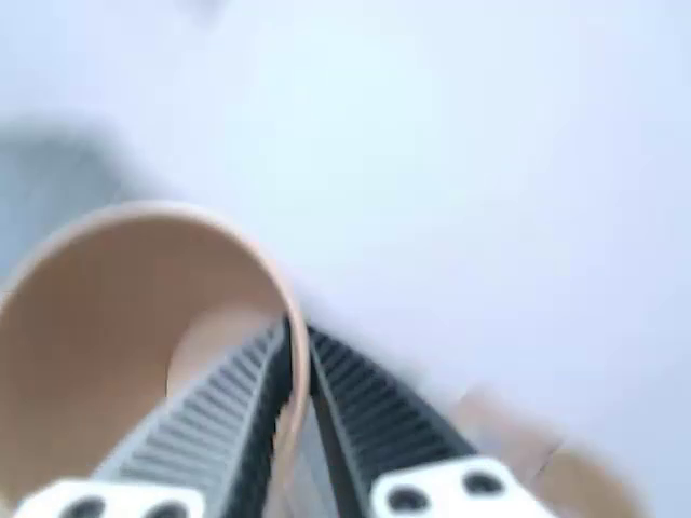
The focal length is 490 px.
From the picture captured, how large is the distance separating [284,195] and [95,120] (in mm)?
245

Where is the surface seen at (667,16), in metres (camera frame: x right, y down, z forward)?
(0.257, -0.196, 0.387)

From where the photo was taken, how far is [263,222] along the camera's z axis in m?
0.611

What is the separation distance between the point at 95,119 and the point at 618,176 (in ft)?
1.907

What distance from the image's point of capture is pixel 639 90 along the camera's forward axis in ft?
1.360

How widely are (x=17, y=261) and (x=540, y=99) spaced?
18.50 inches

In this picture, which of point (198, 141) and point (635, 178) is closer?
point (635, 178)

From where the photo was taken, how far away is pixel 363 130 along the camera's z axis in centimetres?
53.4

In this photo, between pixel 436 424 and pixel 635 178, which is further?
pixel 635 178

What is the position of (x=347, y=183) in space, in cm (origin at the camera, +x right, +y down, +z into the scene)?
(0.1, -9.1, 56.5)

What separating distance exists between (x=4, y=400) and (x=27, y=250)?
1.071 feet

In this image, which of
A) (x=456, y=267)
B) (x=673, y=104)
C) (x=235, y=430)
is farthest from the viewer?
(x=456, y=267)

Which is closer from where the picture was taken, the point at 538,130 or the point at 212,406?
the point at 212,406

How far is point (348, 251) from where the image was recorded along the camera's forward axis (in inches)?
23.30

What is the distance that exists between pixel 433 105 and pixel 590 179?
0.542 feet

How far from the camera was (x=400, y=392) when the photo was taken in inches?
3.98

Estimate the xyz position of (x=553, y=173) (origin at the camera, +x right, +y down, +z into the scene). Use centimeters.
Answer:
(19.7, -8.4, 46.5)

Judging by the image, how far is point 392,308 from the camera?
1.894 ft

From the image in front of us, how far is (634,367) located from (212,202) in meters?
0.502

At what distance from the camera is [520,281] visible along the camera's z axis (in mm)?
507

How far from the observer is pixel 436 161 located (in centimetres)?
51.0

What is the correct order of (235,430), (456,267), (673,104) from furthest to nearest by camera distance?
(456,267), (673,104), (235,430)

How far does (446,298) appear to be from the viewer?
0.550 metres
